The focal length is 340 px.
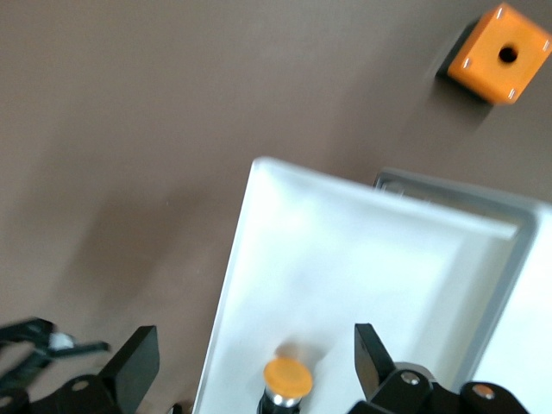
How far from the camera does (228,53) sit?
423 millimetres

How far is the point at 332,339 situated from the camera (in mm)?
267

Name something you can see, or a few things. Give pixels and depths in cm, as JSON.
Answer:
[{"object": "button", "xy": [287, 379], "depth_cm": 25.7}]

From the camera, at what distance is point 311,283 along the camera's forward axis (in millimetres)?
256

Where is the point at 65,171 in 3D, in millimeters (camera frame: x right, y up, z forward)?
(-294, 52, 460)

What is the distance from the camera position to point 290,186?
24.1 cm

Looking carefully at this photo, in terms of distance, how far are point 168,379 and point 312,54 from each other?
0.532m

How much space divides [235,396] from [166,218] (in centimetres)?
27.0

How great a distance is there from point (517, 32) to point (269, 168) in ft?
1.090

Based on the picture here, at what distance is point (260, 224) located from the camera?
246 millimetres

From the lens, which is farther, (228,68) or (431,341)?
(228,68)

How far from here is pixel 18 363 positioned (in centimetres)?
36.1

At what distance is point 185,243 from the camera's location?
482 mm

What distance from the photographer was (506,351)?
9.24 inches

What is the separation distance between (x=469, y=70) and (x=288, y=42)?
21.4 centimetres

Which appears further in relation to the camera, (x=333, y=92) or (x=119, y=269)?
(x=119, y=269)

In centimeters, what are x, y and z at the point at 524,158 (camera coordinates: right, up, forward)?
(33.6, 6.8, 45.0)

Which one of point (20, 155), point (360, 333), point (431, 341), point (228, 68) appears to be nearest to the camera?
point (360, 333)
